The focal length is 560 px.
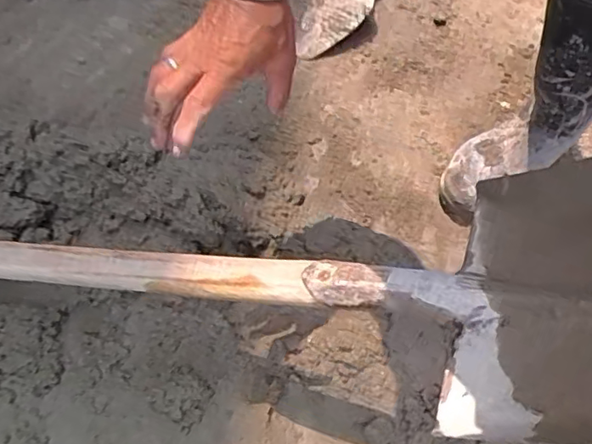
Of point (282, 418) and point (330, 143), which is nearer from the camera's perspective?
point (282, 418)

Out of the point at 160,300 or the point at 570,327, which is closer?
the point at 570,327

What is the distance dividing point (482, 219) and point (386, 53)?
0.497 metres

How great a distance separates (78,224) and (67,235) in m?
0.021

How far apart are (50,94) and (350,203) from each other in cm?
49.1

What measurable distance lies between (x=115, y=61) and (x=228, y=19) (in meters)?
0.510

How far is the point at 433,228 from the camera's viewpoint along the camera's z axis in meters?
0.766

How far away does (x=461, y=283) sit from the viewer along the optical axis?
42.4 cm

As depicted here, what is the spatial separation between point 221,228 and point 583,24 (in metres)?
0.473

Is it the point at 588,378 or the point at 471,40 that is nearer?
the point at 588,378

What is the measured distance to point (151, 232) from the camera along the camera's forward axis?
0.788 meters

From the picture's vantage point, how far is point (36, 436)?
2.437 feet

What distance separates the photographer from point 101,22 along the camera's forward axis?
969 millimetres

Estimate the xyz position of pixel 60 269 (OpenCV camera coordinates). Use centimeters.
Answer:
(-24.1, 5.4, 63.9)

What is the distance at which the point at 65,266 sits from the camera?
0.638 meters

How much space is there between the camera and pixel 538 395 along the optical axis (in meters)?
0.373

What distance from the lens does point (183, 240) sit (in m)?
0.769

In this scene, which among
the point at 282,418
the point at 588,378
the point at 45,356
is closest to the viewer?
the point at 588,378

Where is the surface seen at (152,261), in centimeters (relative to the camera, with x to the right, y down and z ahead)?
(-13.9, 4.3, 59.4)

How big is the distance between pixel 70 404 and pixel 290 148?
1.462 feet

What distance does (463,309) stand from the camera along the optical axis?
424mm

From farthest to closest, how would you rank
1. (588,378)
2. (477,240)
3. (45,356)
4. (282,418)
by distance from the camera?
(45,356) > (282,418) > (477,240) > (588,378)

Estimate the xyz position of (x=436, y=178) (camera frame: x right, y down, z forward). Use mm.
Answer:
(204, -61, 796)
